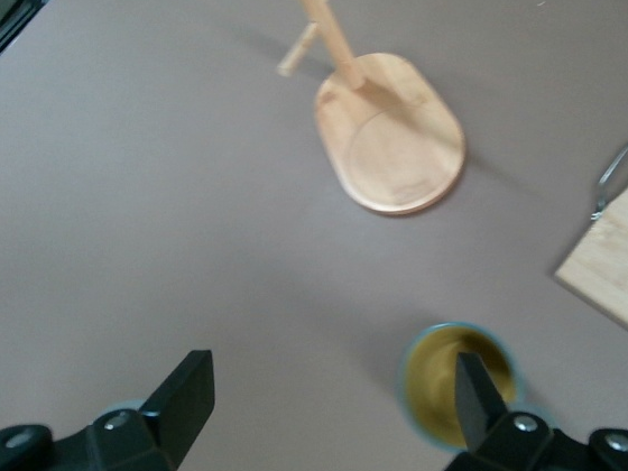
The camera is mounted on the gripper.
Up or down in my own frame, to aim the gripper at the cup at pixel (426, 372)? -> down
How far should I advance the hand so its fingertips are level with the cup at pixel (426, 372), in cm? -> 15.2
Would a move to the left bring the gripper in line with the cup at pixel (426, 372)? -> No.
